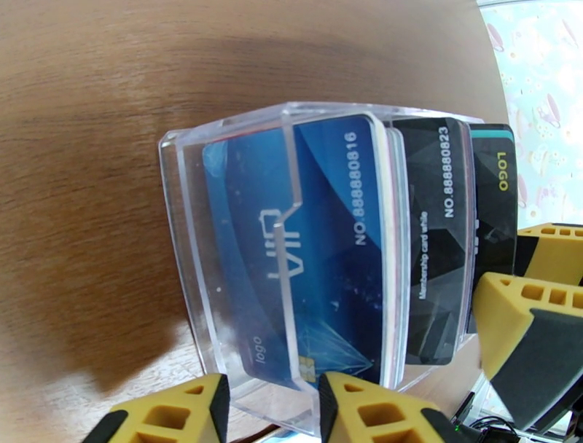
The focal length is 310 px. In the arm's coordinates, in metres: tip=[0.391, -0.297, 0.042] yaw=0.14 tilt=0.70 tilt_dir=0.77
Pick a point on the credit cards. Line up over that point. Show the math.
Credit cards: at (328, 240)
Spot straight below the gripper: (276, 372)
Offset right in the image: about 0.003 m
Offset up in the image: about 0.047 m
Image right, in the arm's axes = (cos(yaw), sin(yaw)) = (cos(0.14), sin(0.14)) = (0.990, 0.140)
Image up, in the arm's axes = (-sin(yaw), cos(yaw)) = (-0.140, 0.990)
Move = offset right * image right + offset up * image up = 0.003 * (0.990, 0.140) + 0.047 * (-0.140, 0.990) = (-0.004, 0.047) m
New position = tip + move = (0.391, -0.297) + (-0.004, 0.047) = (0.387, -0.250) m
Length of the move = sqrt((-0.004)^2 + 0.047^2) = 0.047 m
Lined up to begin with (within 0.02 m)? 0.047 >= 0.02, so no
